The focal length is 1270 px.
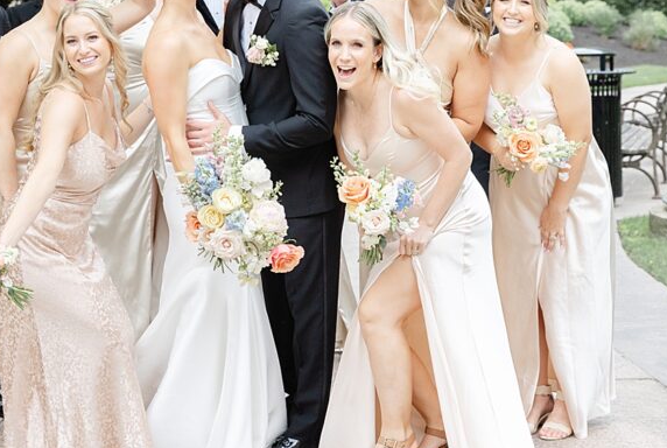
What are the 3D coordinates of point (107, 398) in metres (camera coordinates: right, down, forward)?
(-0.92, 0.71, 5.16)

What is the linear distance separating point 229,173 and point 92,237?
178 cm

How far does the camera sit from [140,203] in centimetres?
637

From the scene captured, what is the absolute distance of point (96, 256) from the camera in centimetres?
532

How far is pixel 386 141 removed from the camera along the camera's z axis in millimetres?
4949

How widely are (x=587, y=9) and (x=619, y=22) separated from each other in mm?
1275

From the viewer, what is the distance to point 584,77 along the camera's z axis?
560 centimetres

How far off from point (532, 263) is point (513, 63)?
0.92 m

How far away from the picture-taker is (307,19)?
16.4 feet

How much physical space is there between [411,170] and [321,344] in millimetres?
857

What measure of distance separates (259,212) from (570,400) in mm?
1924

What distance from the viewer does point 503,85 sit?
560 cm

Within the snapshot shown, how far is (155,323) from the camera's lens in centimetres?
553

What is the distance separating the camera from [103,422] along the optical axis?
16.9 ft

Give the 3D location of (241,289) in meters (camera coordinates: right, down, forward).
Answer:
(-0.38, 0.27, 5.26)

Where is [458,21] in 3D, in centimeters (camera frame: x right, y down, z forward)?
(53, -86, 537)

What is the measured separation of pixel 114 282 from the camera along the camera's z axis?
638 centimetres

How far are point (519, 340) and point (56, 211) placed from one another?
86.8 inches
